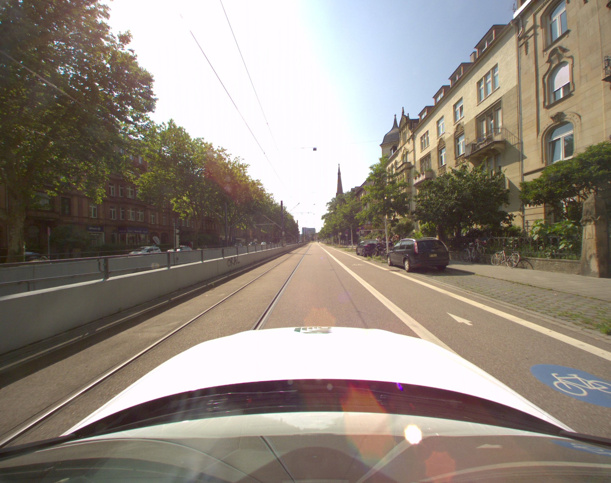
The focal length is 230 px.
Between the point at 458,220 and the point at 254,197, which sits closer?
the point at 458,220

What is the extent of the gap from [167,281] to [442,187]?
1569 centimetres

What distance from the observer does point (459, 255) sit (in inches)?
546

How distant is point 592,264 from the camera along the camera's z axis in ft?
23.3

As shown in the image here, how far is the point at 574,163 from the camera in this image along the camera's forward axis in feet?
34.8

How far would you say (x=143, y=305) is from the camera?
529 centimetres

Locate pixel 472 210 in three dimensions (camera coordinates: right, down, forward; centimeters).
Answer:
(914, -163, 1286)

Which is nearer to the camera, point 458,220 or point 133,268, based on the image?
point 458,220

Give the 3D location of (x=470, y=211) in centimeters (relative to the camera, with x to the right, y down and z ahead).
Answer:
(904, -157, 1288)

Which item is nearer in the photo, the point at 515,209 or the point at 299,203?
the point at 515,209

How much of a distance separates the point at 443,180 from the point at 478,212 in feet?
8.75

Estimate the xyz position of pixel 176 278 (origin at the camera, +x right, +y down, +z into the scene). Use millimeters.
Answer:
(-3970, 1131, 6830)

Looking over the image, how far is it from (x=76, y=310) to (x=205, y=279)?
185 inches

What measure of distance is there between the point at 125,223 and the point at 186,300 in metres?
41.0

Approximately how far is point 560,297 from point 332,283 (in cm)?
583

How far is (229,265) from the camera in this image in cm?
1103

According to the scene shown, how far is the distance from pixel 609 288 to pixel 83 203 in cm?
4754

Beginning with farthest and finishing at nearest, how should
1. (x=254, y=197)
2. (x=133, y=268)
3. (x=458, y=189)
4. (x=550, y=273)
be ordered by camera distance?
1. (x=254, y=197)
2. (x=133, y=268)
3. (x=458, y=189)
4. (x=550, y=273)

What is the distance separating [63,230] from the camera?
26183mm

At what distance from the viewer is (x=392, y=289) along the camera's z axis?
705 centimetres

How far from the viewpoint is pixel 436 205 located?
15070mm

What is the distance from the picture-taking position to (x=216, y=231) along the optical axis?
7560cm

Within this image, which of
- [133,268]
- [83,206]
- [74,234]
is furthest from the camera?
[83,206]
